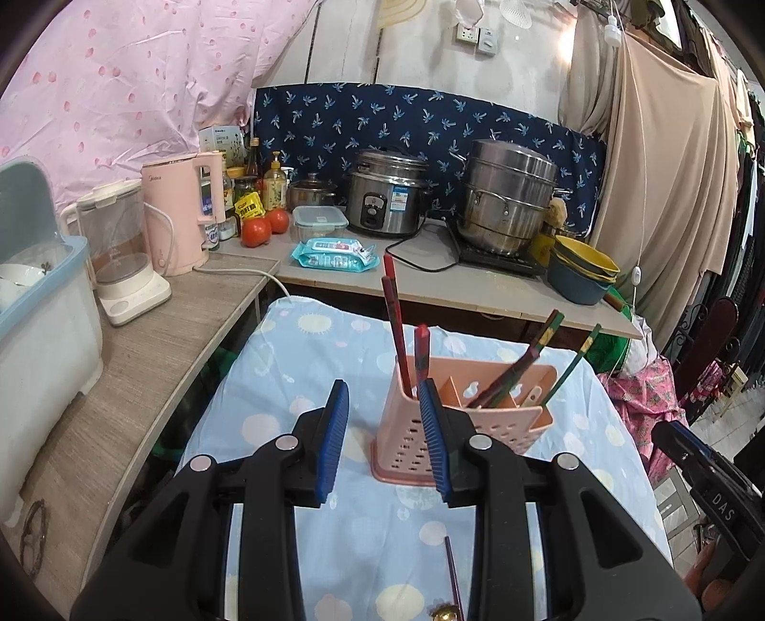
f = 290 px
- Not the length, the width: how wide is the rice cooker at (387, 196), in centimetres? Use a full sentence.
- From the image, the width of the rice cooker at (387, 196) is estimated at 23.9 centimetres.
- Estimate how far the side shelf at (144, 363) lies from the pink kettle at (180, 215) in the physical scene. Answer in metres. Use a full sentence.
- Taking depth into account, the pink kettle at (180, 215) and the side shelf at (144, 363) are 0.307 metres apart.
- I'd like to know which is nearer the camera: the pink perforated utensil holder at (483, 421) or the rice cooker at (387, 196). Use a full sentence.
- Of the pink perforated utensil holder at (483, 421) and the rice cooker at (387, 196), nearest the camera position is the pink perforated utensil holder.
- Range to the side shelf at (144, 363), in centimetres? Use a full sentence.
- The z-distance from the camera to the side shelf at (144, 363) is 30.3 centimetres.
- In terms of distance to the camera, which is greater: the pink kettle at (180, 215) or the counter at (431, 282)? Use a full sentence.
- From the camera's viewpoint, the farther of the pink kettle at (180, 215) and the counter at (431, 282) is the counter.
